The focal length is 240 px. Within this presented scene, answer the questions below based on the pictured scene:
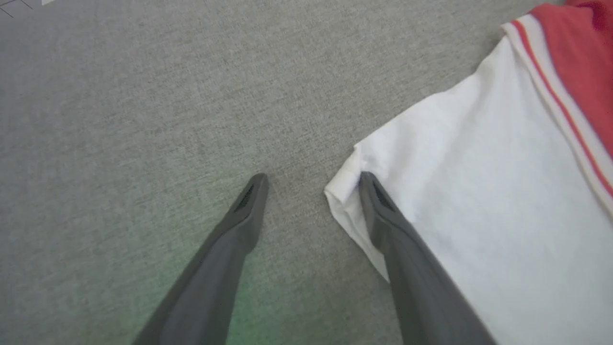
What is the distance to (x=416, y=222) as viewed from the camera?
0.093 meters

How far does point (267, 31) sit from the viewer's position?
11.0cm

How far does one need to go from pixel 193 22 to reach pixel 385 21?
0.309 feet

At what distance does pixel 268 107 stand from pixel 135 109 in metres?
0.059

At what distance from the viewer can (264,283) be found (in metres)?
0.082

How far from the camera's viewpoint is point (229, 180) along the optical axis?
9.1 cm

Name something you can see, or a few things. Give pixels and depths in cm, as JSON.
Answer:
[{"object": "garment", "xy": [479, 191], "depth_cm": 9.7}]

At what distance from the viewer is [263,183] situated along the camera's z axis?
8.8cm

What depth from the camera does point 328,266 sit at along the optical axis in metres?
0.083

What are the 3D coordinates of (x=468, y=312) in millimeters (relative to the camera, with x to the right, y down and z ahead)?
(38, 34, 52)

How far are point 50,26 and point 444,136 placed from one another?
21.7cm

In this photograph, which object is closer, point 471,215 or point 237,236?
point 237,236

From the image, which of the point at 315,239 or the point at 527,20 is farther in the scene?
the point at 527,20

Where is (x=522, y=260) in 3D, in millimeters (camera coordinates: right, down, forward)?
(90, 40, 92)

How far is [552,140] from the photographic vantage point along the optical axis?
0.332 ft

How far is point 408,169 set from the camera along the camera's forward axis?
96 mm

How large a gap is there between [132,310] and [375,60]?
5.42 inches
